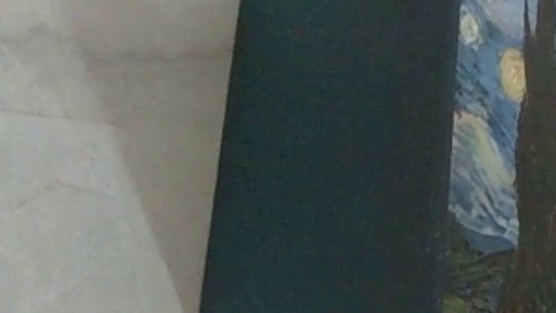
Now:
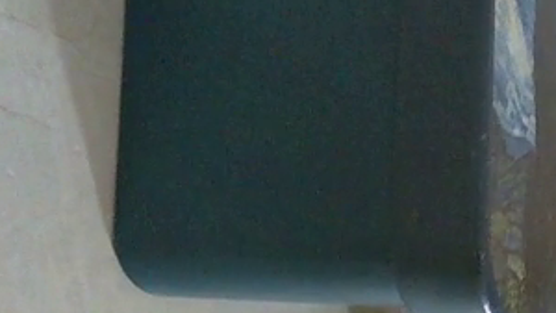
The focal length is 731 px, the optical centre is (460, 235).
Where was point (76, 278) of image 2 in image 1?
[143, 311]
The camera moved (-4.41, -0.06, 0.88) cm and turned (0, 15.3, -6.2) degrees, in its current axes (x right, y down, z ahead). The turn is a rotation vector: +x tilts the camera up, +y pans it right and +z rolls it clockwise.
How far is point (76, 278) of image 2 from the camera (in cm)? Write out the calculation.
In image 1: (143, 311)
Lens distortion: small
With the camera's turn undone = (143, 311) rotated by (0, -15.3, 6.2) degrees = (-134, 272)
Disparity in x = -134 - 76 = -210 px
Pixels from centre = -134 - 460 = -594 px
Depth = (focal length × move right - pixels from centre × move ahead) / disparity = (731 × (-4.41) - (-594) × 0.88) / (-210) = (-3223.71 - (-522.72)) / (-210) = -2700.99 / (-210) = 12.9 cm
